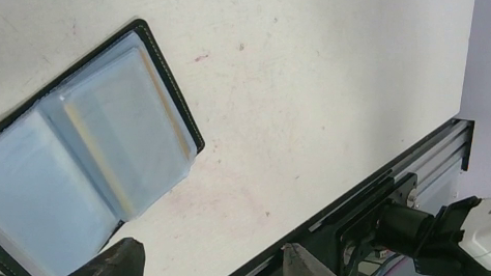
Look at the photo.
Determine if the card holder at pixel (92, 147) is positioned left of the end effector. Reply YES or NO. YES
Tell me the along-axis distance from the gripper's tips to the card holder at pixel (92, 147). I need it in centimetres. 11.0 cm
